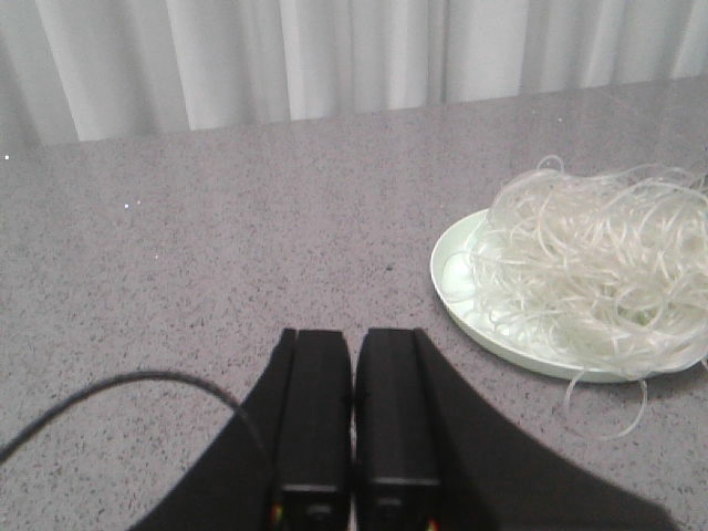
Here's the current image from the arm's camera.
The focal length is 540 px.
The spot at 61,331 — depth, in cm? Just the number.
37.3
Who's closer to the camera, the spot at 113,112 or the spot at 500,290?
spot at 500,290
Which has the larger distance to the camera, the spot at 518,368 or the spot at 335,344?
spot at 518,368
